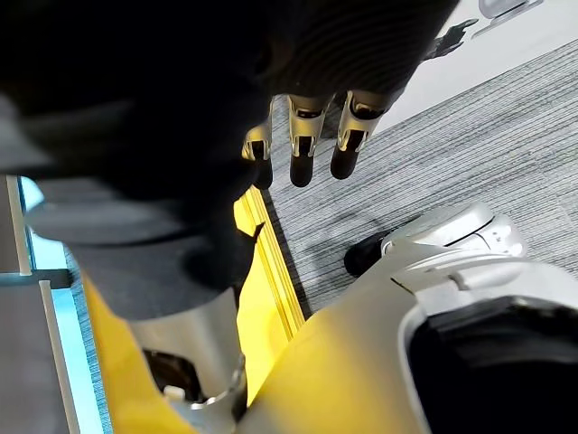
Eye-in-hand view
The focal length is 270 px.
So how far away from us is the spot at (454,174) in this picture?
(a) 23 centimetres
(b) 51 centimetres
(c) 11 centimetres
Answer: b
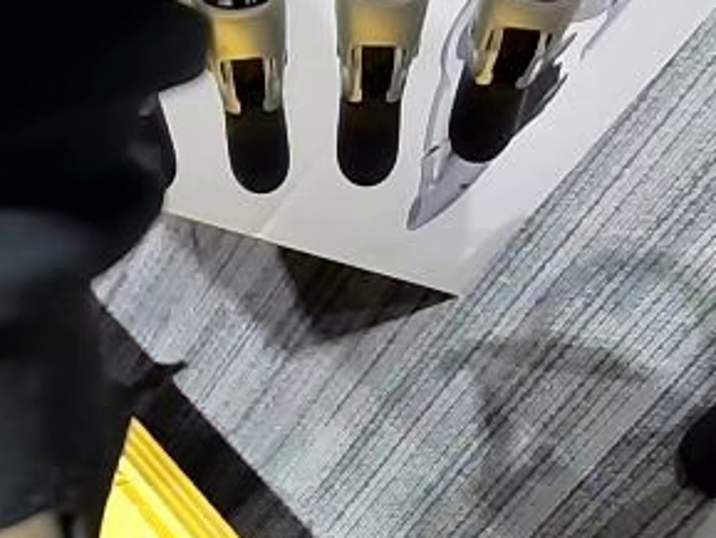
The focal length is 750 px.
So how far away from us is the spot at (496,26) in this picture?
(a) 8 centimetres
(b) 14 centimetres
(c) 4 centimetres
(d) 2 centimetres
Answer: b
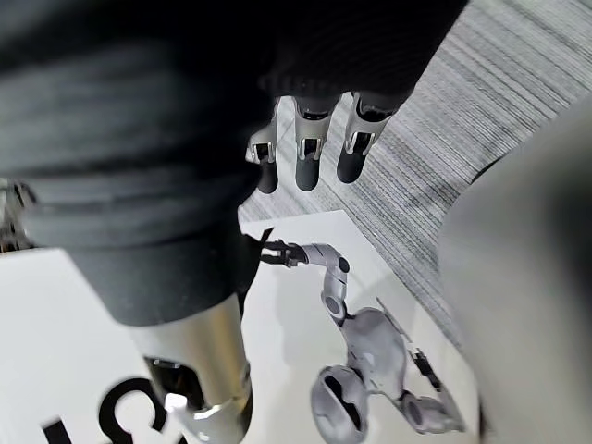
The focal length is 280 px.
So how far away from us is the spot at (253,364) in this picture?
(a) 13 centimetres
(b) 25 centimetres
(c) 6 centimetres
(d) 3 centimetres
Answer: b
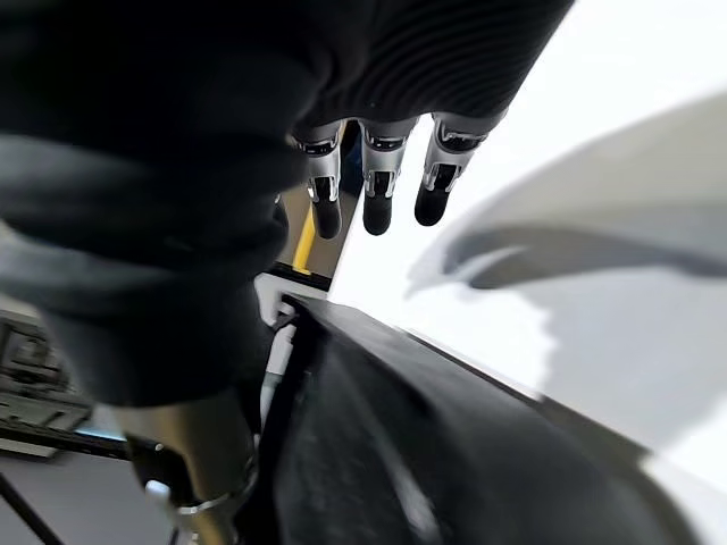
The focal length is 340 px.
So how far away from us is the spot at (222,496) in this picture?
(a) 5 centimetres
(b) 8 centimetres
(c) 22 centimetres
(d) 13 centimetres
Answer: b
